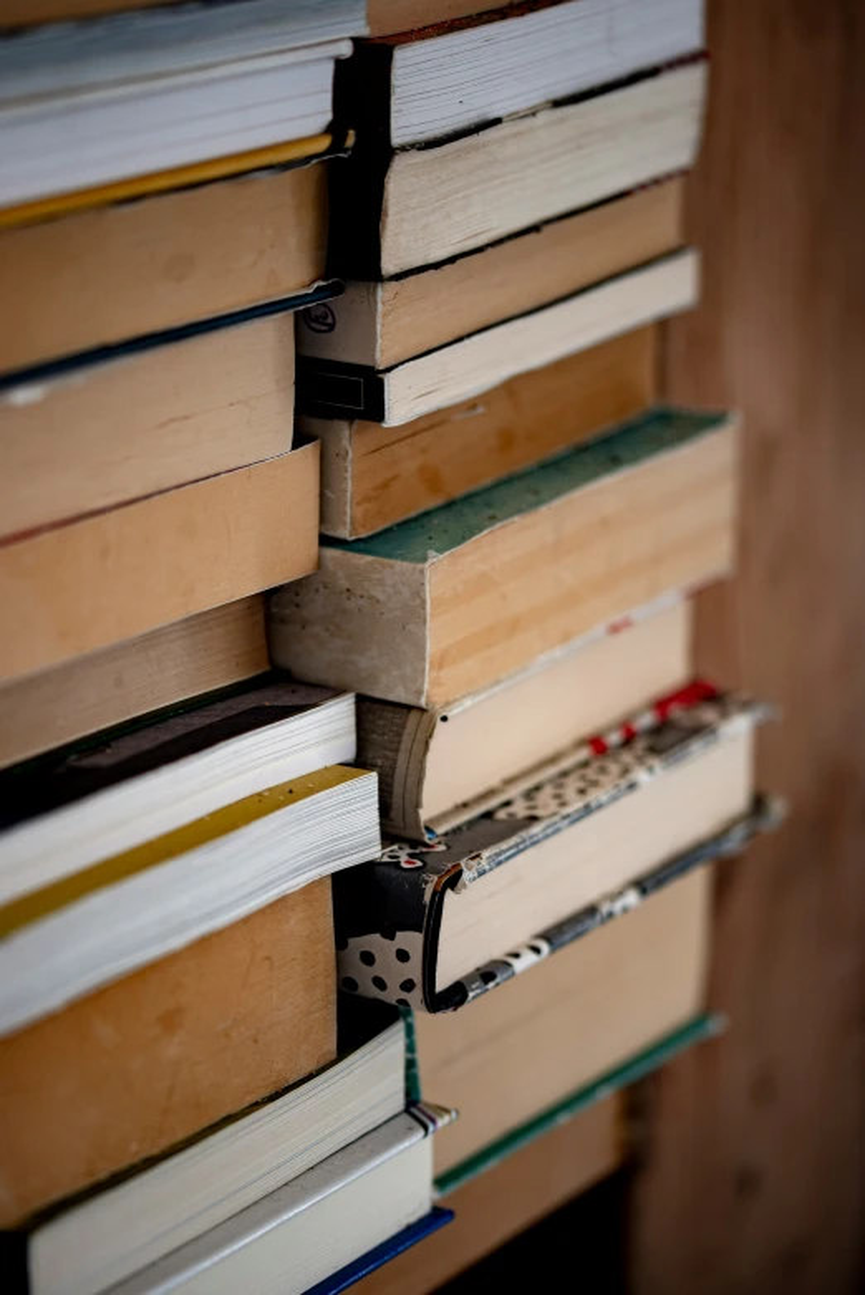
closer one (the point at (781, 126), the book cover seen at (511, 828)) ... The book cover seen at (511, 828).
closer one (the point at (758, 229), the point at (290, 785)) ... The point at (290, 785).
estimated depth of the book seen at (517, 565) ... 71.1 cm.
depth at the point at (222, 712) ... 66.7 cm.
